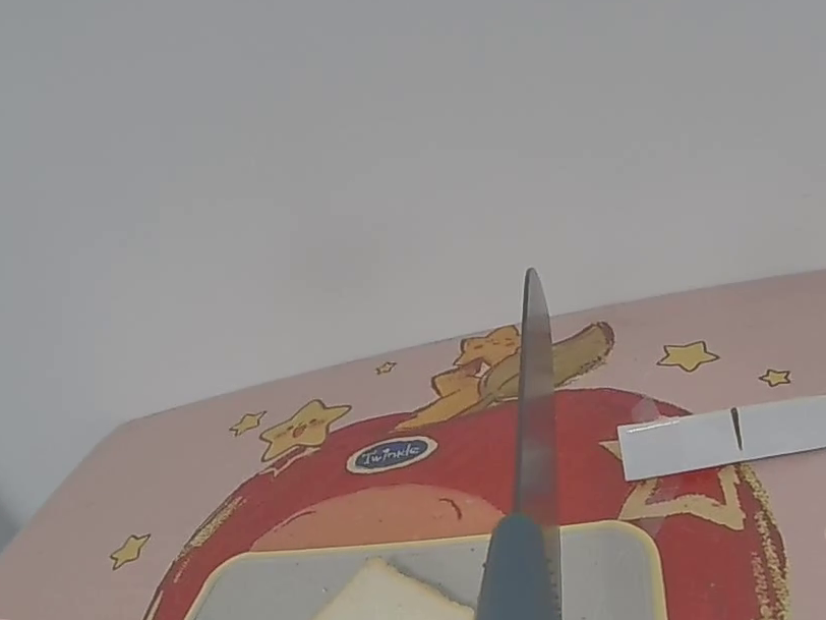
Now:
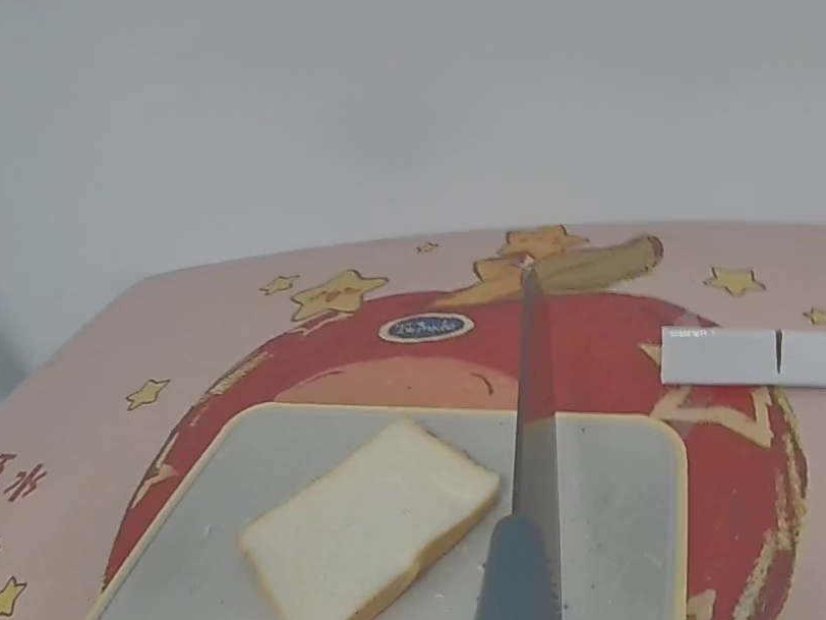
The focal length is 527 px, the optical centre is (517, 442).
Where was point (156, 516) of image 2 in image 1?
out of view
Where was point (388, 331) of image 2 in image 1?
[355, 462]
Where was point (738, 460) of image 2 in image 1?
[712, 550]
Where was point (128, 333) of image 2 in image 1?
[107, 487]
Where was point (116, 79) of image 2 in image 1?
[66, 237]
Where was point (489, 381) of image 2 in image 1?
[457, 504]
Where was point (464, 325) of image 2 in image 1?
[427, 447]
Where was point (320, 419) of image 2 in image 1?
[298, 566]
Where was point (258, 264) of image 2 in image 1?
[226, 403]
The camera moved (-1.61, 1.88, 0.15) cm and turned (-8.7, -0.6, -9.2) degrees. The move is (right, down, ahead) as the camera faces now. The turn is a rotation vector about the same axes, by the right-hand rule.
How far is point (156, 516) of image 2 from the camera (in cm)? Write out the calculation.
Same point in image 1: out of view, so can't triangulate
Depth by eye: about 25.0 cm
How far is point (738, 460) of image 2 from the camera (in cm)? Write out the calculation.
Same point in image 1: (712, 550)
Lens distortion: too large to triangulate
Depth by eye: about 22.5 cm
